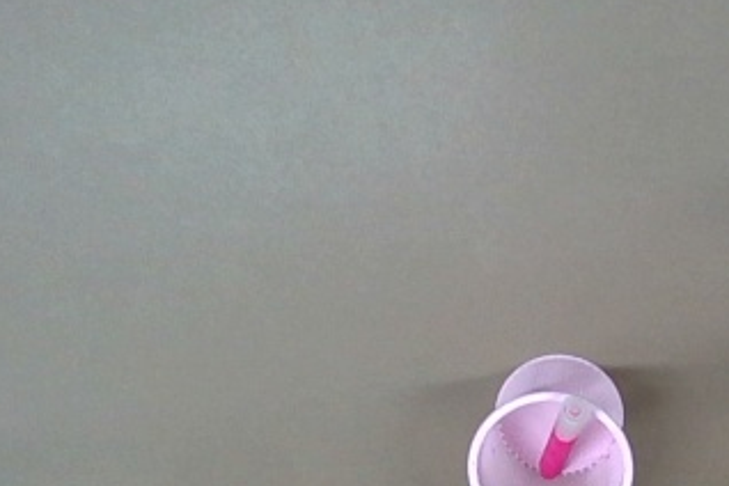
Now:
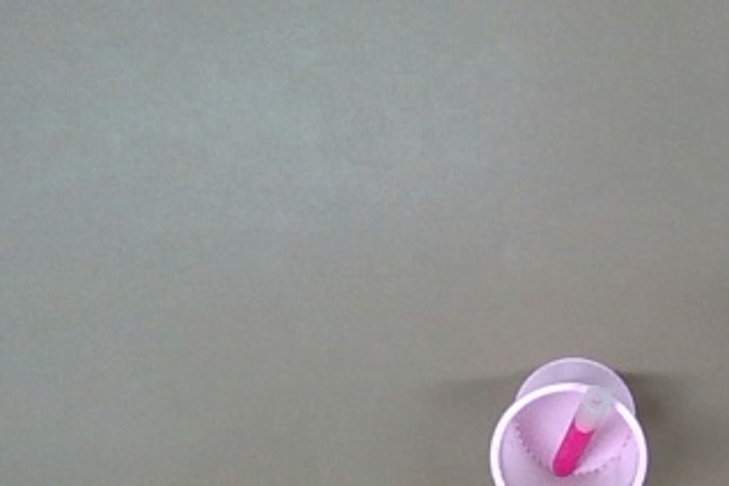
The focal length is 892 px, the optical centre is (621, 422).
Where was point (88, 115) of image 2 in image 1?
[21, 125]
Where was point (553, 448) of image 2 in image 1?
[539, 449]
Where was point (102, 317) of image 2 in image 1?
[59, 337]
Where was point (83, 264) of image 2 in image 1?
[33, 283]
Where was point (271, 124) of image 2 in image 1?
[216, 124]
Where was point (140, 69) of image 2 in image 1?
[71, 72]
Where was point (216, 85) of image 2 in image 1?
[154, 86]
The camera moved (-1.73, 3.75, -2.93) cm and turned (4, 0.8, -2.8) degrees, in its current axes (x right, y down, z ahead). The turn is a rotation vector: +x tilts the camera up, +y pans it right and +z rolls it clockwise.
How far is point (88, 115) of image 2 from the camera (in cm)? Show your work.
Match in image 1: (21, 125)
Lens distortion: too large to triangulate
Estimated depth ≈ 55.0 cm
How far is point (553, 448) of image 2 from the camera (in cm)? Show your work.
Match in image 1: (539, 449)
Lens distortion: small
Corrected for the turn = (539, 449) rotated by (-4, -0.8, 2.8) degrees = (523, 507)
Parallax in y = 507 - 448 = 59 px
Pixels from centre = 507 - 422 = 85 px
Depth = (focal length × move down - pixels from centre × move ahead) / parallax = (892 × 3.75 - 85 × (-2.93)) / 59 = (3345 - (-249.05)) / 59 = 3594.05 / 59 = 60.9 cm
